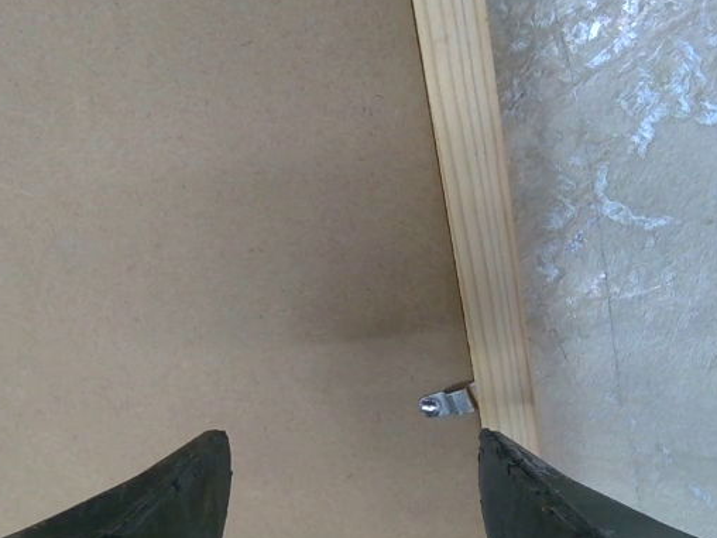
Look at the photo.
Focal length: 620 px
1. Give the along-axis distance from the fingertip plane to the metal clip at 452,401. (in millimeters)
About 28 millimeters along the axis.
